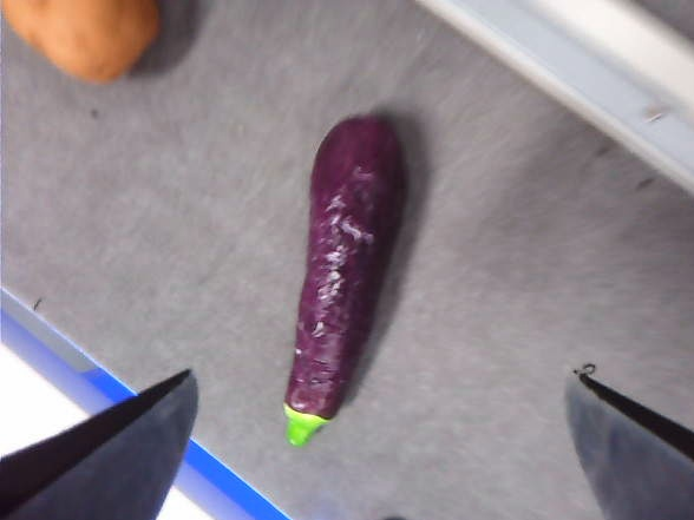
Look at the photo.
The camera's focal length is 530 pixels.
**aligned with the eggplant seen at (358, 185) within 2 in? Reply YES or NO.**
YES

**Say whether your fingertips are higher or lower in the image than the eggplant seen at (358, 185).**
lower

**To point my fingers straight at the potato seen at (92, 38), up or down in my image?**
up

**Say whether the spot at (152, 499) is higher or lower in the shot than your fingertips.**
lower

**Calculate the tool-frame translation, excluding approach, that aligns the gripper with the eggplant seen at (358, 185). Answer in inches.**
0.5 left, then 1.0 up

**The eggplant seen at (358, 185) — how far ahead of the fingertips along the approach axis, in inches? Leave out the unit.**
4.8

